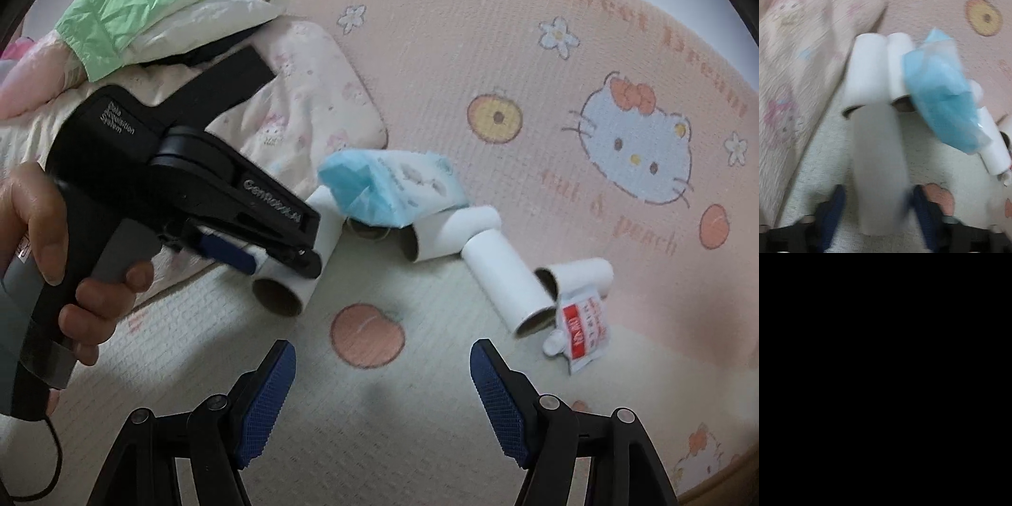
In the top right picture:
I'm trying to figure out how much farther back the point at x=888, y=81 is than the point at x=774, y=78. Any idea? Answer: Roughly 6.8 cm farther from the camera.
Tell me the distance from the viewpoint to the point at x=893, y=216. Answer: Depth: 10.2 cm.
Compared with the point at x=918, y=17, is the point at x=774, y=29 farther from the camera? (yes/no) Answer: no
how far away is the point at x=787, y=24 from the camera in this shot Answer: Roughly 8.8 cm.
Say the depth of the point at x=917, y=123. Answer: The camera is 19.4 cm from the point at x=917, y=123.
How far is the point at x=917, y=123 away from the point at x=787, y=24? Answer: About 17.1 cm.
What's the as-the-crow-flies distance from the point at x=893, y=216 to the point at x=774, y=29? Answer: Best guess: 15.9 cm.
